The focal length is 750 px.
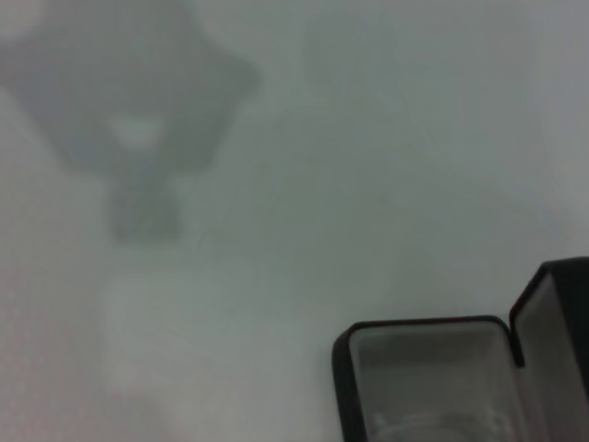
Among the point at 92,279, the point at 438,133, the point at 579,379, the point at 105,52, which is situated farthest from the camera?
the point at 438,133

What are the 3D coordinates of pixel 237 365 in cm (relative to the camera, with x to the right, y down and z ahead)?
(-1.9, 4.8, 24.8)

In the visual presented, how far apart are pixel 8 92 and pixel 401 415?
17.1cm

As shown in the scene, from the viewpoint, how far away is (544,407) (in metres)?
0.247

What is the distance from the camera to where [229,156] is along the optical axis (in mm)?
279

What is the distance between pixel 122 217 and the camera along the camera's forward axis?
0.254m

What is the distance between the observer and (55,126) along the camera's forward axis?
10.18 inches

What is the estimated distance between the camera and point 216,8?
11.99 inches

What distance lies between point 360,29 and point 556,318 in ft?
0.540

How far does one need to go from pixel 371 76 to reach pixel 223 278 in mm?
117

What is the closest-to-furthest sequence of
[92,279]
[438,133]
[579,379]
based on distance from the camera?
1. [579,379]
2. [92,279]
3. [438,133]

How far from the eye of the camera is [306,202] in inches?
11.16

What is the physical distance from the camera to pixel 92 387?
0.750 ft

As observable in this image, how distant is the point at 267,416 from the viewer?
245 millimetres

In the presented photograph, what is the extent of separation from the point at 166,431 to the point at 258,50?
0.153 m

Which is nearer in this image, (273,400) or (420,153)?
(273,400)

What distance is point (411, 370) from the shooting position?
0.853 feet

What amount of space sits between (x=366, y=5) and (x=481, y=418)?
7.21 inches

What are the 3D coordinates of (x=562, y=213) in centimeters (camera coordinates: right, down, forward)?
(11.6, -0.3, 32.9)

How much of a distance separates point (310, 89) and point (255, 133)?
0.035 metres

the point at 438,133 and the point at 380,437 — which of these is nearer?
the point at 380,437

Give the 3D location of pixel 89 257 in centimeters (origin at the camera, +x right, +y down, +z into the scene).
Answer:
(-6.6, 1.2, 24.4)

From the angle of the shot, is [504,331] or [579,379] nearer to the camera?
[579,379]
